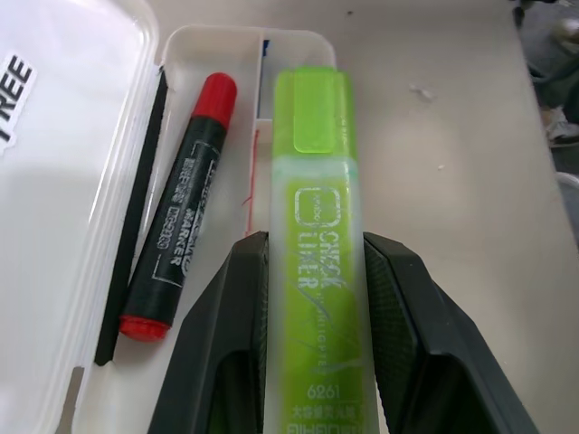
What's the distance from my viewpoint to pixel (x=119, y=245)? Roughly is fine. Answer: Approx. 14 cm
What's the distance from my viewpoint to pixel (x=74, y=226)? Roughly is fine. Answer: Approx. 13 cm
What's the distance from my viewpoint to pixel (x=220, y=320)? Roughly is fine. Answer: Approx. 6 cm
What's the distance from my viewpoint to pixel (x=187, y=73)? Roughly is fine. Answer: Approx. 18 cm
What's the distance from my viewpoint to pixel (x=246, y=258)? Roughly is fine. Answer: Approx. 8 cm
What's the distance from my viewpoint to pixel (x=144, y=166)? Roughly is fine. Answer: Approx. 16 cm
